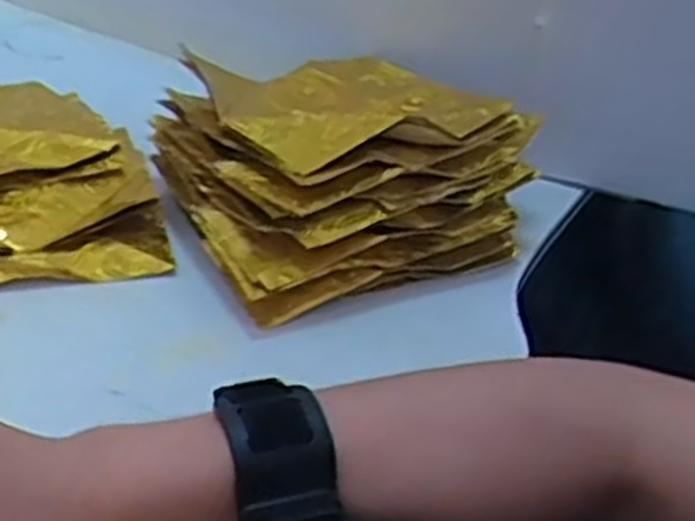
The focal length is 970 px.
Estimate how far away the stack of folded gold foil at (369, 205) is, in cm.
54.0
